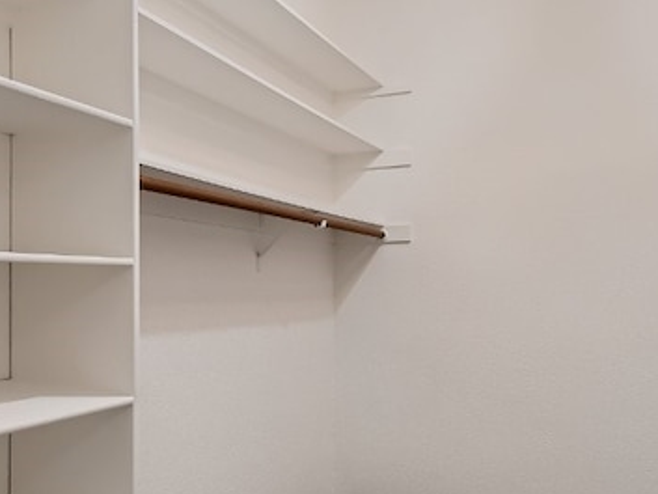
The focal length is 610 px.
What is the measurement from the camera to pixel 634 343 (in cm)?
212

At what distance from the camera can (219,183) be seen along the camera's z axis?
177 cm

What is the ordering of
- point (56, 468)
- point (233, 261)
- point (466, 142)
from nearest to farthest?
1. point (56, 468)
2. point (233, 261)
3. point (466, 142)

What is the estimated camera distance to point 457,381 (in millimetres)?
2399

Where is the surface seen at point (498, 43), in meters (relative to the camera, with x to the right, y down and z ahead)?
(0.68, -0.80, 2.43)

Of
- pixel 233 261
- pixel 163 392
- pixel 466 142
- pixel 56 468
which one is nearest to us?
pixel 56 468

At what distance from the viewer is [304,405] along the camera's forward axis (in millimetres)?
2420

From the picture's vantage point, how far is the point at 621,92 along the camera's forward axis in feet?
7.27

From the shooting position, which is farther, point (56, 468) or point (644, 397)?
point (644, 397)

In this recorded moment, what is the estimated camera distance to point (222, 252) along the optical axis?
2.03 metres

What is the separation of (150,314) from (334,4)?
1714 mm

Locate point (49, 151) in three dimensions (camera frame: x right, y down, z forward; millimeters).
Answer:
(-592, -198, 1370)

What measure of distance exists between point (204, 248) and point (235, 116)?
48cm

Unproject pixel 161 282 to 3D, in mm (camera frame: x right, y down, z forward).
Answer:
(-475, 106, 1775)

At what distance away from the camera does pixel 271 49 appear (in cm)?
227

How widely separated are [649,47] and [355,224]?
4.10 feet

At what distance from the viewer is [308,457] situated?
2.42m

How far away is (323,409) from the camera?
2.55 metres

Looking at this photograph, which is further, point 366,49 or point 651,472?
point 366,49

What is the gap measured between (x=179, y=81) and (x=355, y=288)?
1156mm

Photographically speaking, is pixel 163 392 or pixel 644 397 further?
pixel 644 397

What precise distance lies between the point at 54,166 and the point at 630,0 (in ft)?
6.69

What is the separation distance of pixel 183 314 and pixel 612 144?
1.64 m
